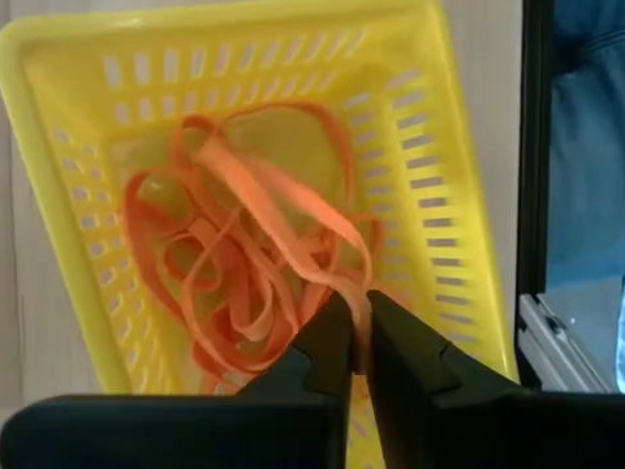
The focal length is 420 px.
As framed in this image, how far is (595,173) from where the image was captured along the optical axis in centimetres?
37.8

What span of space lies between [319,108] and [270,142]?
2.3 centimetres

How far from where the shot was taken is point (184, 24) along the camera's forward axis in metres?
0.09

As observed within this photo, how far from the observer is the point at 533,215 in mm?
215

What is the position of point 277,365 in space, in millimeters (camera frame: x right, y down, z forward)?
(-5, 20, 66)

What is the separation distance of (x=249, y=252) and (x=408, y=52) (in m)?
0.08

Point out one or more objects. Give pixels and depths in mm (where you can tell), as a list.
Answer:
- yellow basket [449,196]: 134 mm
- orange rubber bands [240,248]

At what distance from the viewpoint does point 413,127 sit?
139 mm

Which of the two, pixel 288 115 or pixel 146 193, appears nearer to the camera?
pixel 146 193

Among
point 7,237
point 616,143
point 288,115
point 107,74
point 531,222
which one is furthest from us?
point 616,143

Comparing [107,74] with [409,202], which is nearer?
[107,74]

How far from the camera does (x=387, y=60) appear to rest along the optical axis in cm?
13.4

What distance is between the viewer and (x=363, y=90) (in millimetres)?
151

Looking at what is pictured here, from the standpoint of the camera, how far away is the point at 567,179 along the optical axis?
37.7cm

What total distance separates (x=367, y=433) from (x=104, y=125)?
139 millimetres

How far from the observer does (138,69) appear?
105mm

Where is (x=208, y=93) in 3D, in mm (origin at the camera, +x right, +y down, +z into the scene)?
(-32, -43, 130)

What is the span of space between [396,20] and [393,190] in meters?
0.06
